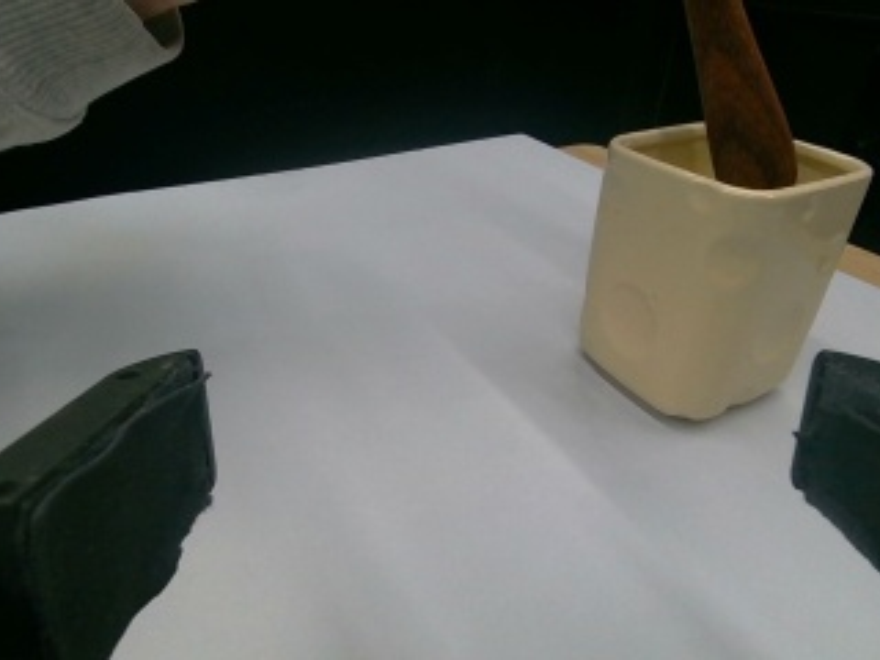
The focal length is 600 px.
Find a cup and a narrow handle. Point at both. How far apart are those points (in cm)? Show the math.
Cup: pixel (716, 254), depth ~ 21.7 cm
Narrow handle: pixel (749, 130), depth ~ 22.5 cm
Difference in the image plane ~ 5.0 cm
Depth difference = 22.5 - 21.7 = 0.8 cm
Total distance = sqrt(difference in the image plane**2 + depth difference**2) = sqrt(5.0**2 + 0.8**2) = 5.1 cm
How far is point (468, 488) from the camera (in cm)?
23.5
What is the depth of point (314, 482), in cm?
23.5
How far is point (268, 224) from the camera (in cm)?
43.7
